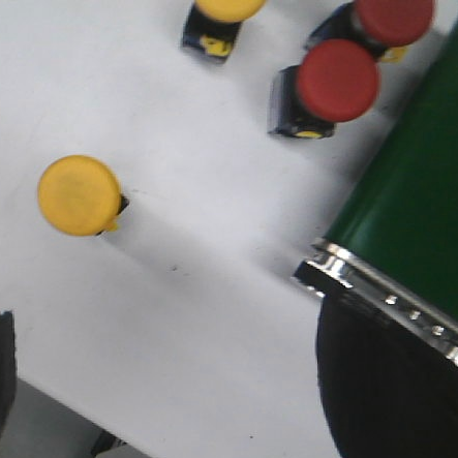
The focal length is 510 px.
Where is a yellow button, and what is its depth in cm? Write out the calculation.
Location: (78, 188)
Edge pixels: (38, 195), (120, 195)
Apparent size = 120 - 38 = 82 px
Actual size ≈ 3.7 cm
Distance from the camera = focal length · actual size / apparent size = 510 · 3.7 / 82 = 23.0 cm
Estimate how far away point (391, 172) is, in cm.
24.5
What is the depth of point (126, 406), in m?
0.31
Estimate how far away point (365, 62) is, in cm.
23.6
